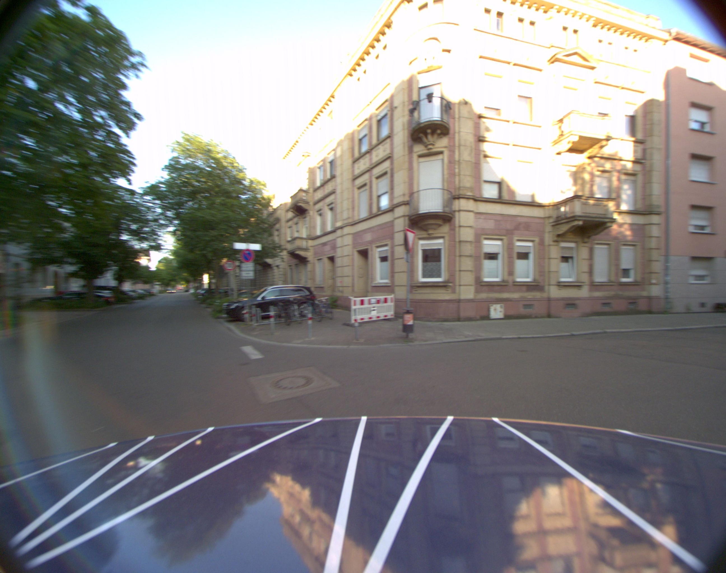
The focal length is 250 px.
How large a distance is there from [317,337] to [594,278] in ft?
43.4

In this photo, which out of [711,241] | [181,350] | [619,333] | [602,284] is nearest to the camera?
[181,350]

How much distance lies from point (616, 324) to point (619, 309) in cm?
258

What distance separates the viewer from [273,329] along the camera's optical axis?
1022 centimetres

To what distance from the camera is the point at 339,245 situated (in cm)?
1566

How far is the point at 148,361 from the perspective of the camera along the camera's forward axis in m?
6.08

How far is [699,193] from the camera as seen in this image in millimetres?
13565

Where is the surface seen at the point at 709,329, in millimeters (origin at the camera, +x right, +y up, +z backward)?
(13676, -1587, -10112)

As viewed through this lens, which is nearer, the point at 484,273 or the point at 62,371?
the point at 62,371

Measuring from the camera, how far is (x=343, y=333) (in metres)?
9.10

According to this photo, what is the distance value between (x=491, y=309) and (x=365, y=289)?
6.75m

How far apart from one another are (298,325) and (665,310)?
18287 mm

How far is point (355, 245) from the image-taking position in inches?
570

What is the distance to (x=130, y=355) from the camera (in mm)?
6654

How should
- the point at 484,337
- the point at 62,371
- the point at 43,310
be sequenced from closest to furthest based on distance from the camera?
the point at 62,371 < the point at 484,337 < the point at 43,310

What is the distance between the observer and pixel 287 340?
8222mm

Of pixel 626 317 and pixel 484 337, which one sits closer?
pixel 484 337

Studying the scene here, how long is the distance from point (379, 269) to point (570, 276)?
369 inches

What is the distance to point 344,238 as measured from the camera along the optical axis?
15.2 metres

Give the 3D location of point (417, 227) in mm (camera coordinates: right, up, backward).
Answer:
(2232, 2613, -10722)

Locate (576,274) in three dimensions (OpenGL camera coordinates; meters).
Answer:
(9.89, 0.68, -11.91)

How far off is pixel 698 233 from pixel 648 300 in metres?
5.52
